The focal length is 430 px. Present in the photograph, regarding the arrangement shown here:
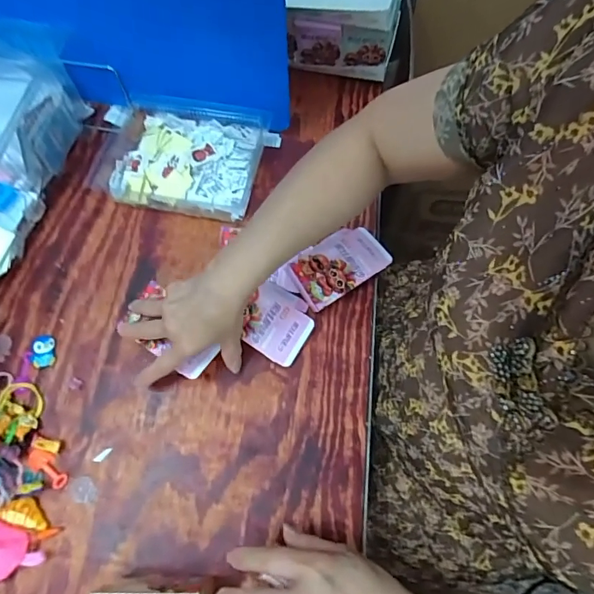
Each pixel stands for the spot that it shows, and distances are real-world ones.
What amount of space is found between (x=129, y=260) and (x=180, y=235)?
0.074 m

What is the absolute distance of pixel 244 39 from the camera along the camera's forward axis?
58.5cm

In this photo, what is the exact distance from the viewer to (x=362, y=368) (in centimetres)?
50.3

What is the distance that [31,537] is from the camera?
0.451 m

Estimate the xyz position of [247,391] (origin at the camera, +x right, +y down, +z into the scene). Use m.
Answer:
(-0.057, 0.107, 0.498)

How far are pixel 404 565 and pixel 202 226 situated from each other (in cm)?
48.8

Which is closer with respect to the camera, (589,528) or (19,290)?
(589,528)

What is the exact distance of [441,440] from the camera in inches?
15.73

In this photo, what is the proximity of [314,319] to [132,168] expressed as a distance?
337mm

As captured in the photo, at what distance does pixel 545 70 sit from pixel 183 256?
450 mm

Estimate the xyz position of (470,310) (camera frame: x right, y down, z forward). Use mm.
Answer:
(111, 8, 275)

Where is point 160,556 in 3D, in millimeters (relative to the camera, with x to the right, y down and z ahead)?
(-136, 256, 446)

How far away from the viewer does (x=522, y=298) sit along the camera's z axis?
24.1 centimetres

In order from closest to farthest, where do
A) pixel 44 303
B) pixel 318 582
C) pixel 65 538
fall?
1. pixel 318 582
2. pixel 65 538
3. pixel 44 303

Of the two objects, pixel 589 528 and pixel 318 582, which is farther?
pixel 318 582

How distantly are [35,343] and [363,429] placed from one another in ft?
1.309

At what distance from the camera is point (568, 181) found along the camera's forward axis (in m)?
0.220

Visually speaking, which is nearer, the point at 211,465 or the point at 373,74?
the point at 211,465

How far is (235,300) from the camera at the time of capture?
418 mm

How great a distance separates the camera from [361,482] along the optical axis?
0.466 metres

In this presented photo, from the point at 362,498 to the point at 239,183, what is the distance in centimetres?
41.5

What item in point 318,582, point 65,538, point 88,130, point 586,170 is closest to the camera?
point 586,170

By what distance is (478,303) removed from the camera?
0.268 metres
